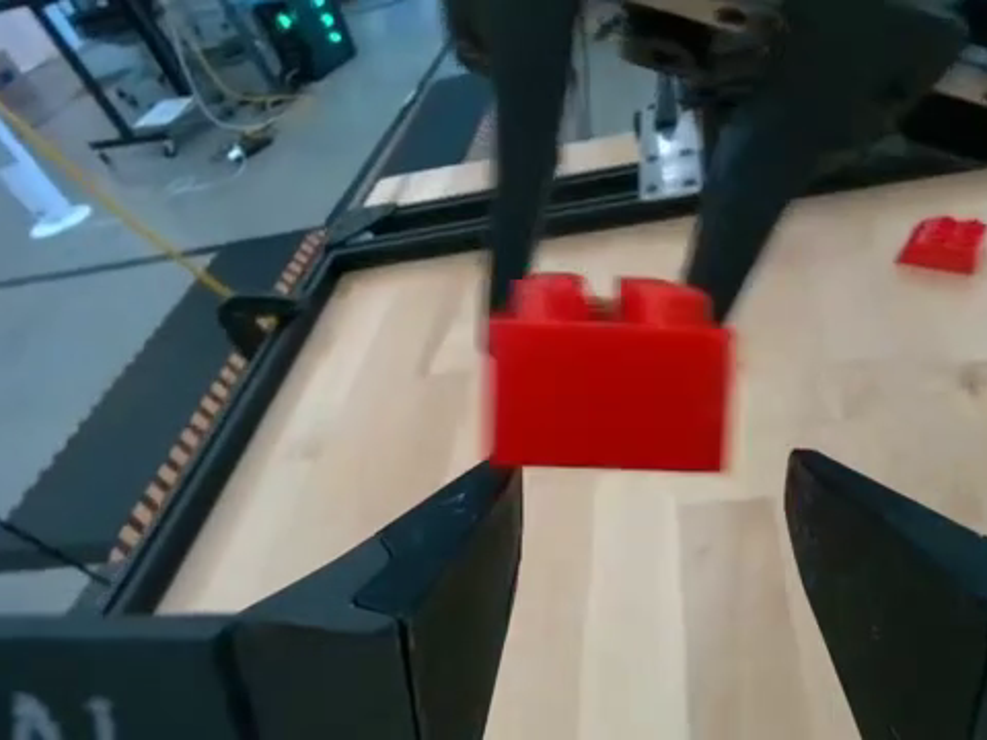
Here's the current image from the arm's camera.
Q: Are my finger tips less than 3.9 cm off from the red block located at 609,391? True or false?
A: true
